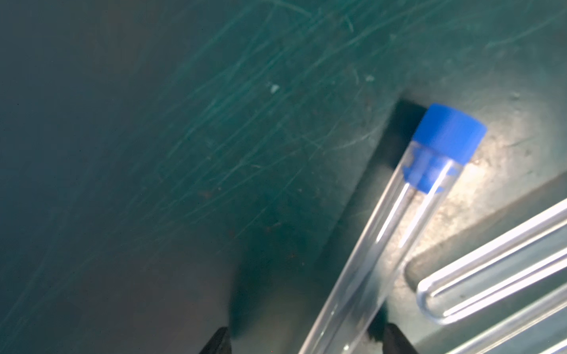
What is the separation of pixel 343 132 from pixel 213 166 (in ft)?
0.135

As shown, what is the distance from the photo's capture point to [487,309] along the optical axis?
87mm

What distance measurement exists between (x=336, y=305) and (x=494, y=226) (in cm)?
5.8

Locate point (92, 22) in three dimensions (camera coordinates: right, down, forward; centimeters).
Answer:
(-5.2, -4.0, 7.7)

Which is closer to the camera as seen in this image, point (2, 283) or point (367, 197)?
point (367, 197)

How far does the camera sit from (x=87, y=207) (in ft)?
0.307

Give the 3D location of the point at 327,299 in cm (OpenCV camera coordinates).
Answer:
(1.6, 4.0, 9.4)

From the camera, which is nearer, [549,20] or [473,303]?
[549,20]

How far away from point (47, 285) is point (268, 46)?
0.110m

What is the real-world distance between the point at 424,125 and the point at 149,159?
0.268ft

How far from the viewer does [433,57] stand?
6.9cm

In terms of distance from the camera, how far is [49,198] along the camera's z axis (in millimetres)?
94

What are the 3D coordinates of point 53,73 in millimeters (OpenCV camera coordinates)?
(-65, -28, 83)

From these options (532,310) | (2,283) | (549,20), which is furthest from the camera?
(2,283)

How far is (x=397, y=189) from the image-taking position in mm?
77

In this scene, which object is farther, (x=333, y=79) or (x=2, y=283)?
(x=2, y=283)

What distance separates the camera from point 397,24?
6.8 centimetres

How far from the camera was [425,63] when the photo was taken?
70 mm

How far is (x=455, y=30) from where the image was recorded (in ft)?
0.218

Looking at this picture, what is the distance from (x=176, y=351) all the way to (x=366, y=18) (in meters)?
0.125

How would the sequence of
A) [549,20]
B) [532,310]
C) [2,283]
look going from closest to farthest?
1. [549,20]
2. [532,310]
3. [2,283]

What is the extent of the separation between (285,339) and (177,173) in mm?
68

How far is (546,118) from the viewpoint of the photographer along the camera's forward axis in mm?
69
